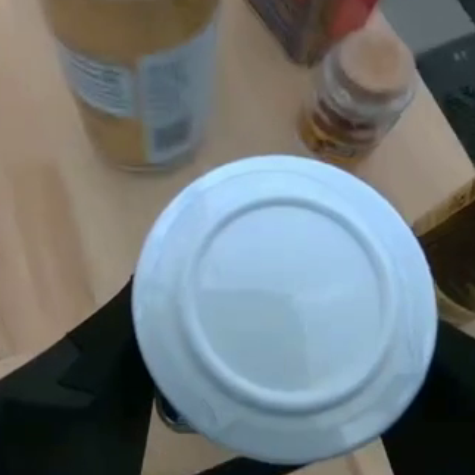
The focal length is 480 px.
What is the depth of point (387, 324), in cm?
6.5
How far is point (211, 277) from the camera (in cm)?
6.7
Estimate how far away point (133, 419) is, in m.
0.077
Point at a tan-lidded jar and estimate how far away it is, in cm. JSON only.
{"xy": [130, 2], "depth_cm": 12.6}
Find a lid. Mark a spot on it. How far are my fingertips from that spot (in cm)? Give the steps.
Where the fingertips would meet: pixel (261, 301), depth ≈ 10.9 cm
Lid: pixel (283, 297), depth ≈ 6.6 cm
Ahead = object depth - fingertip depth = 6.6 - 10.9 = -4.3 cm
Right of the fingertips ≈ -0.1 cm
Down from the fingertips ≈ -0.8 cm
Distance = √(ahead² + right² + down²) = √((-4.3)² + (-0.1)² + (-0.8)²) = 4.4 cm
